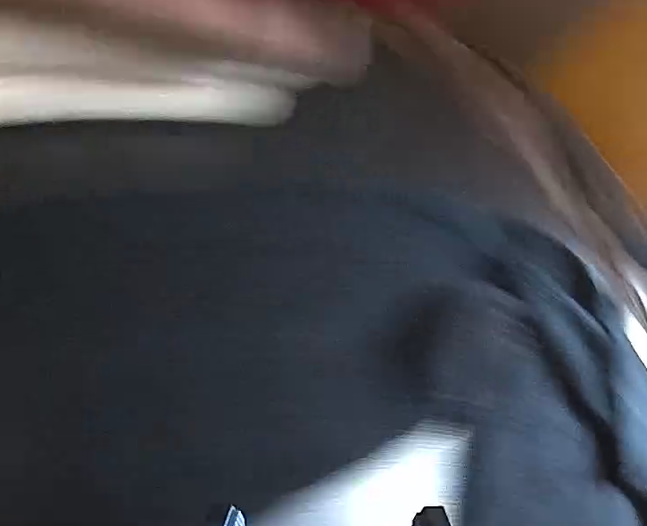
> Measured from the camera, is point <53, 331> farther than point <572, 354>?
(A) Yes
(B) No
B
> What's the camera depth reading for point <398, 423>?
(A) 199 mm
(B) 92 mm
A
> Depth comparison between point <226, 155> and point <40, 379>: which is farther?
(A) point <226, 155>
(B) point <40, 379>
A
